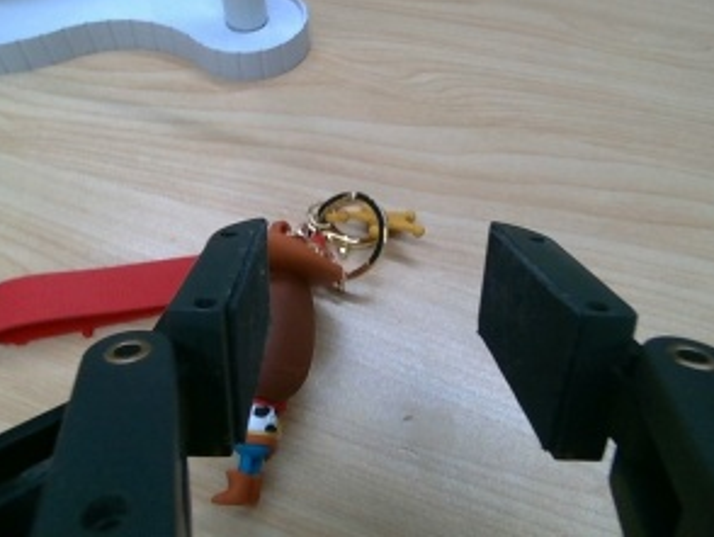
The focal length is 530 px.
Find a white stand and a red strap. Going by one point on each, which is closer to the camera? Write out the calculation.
White stand: at (98, 3), depth ≈ 25.3 cm
Red strap: at (44, 304), depth ≈ 15.8 cm
Depths: 15.8 < 25.3
Answer: red strap
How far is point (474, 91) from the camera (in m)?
0.240
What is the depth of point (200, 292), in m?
0.081
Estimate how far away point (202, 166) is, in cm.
21.0
